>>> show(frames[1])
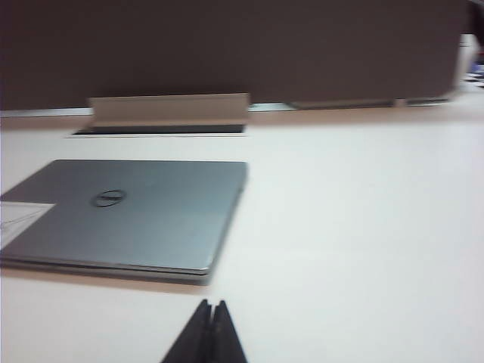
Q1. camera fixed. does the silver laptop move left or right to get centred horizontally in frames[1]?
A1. Right.

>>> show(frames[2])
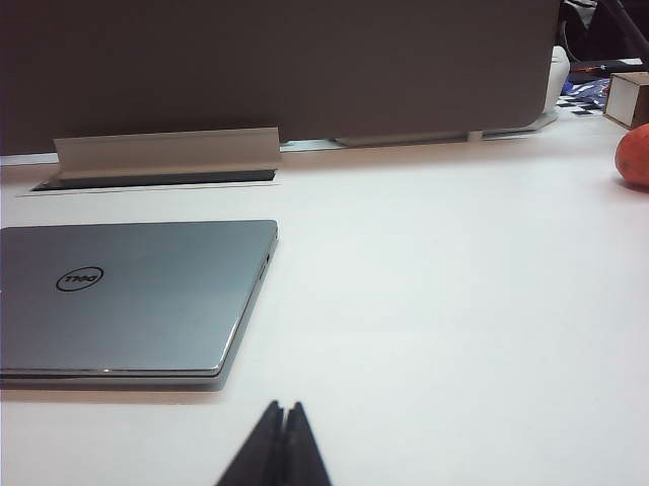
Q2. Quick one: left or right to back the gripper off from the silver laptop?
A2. Right.

